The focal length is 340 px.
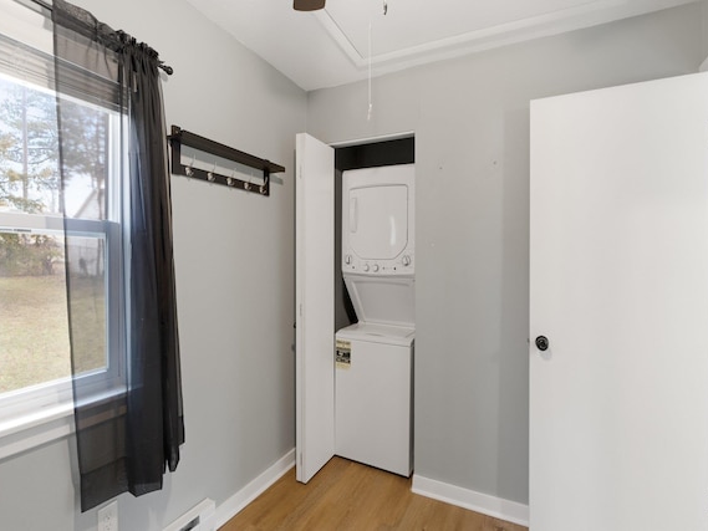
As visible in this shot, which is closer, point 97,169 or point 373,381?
point 97,169

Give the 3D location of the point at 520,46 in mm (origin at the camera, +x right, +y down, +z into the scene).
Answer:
(862, -1129, 1744)

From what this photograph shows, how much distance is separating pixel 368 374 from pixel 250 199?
51.5 inches

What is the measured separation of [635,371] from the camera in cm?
143

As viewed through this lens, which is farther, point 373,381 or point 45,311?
point 373,381

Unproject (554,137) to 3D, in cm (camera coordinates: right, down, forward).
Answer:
(92, -59, 155)

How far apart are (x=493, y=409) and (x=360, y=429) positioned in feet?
2.90

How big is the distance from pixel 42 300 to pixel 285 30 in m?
1.56

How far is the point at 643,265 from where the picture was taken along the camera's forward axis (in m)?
1.41

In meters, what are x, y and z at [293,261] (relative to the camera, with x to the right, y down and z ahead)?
(-0.40, -0.02, 2.28)

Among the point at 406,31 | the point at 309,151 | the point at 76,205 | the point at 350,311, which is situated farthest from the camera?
the point at 350,311

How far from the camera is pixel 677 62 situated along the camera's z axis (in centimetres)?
148

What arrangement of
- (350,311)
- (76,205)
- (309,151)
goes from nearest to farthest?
(76,205)
(309,151)
(350,311)

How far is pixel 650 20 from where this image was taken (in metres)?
1.51

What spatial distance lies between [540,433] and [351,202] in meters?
1.76

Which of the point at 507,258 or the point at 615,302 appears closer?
the point at 615,302

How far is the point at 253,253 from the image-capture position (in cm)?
196

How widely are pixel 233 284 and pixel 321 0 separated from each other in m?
1.31

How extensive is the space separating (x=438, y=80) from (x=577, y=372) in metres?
1.67

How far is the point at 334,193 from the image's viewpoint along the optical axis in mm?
2395

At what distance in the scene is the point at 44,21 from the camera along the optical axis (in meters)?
1.15

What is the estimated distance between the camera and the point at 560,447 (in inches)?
60.8

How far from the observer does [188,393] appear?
63.7 inches
